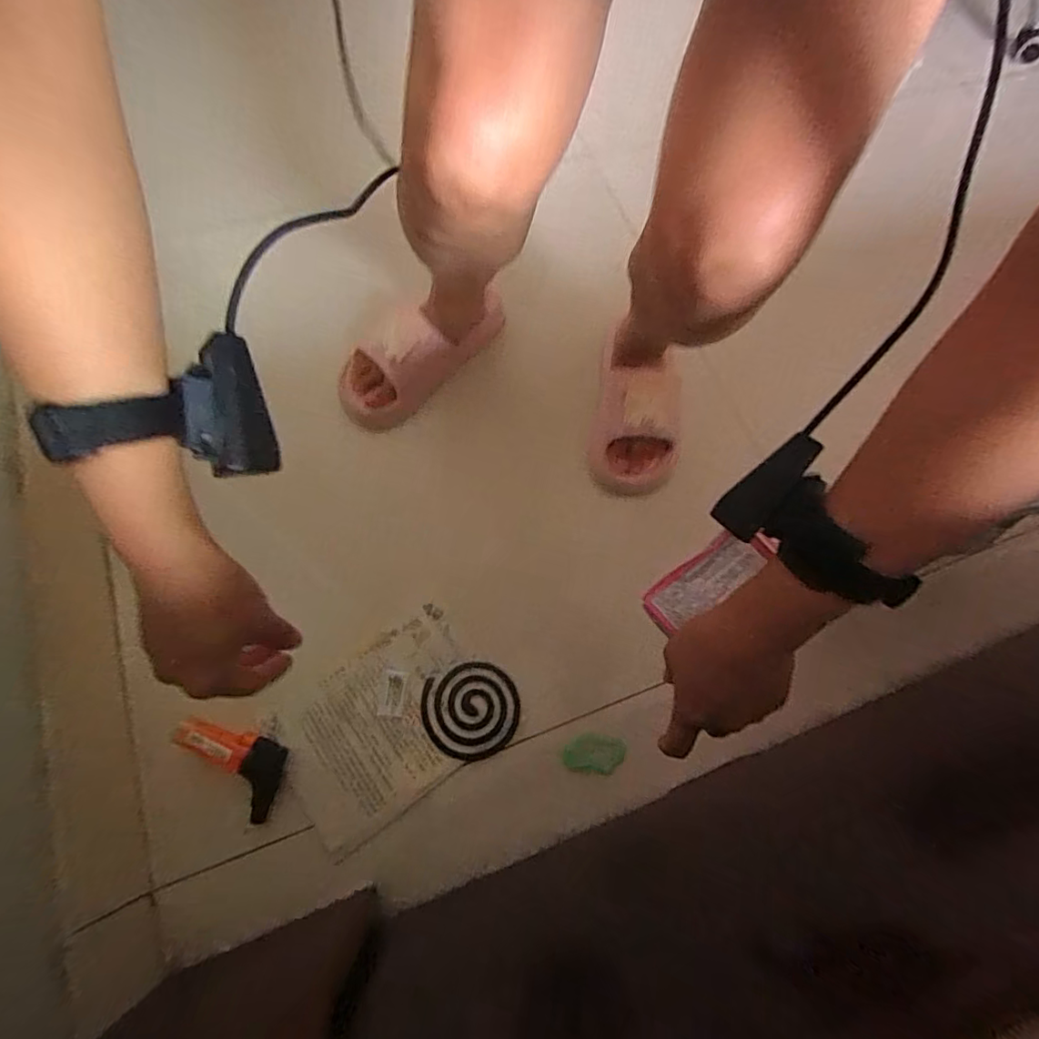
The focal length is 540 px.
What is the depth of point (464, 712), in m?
0.557
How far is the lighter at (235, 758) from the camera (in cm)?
50.3
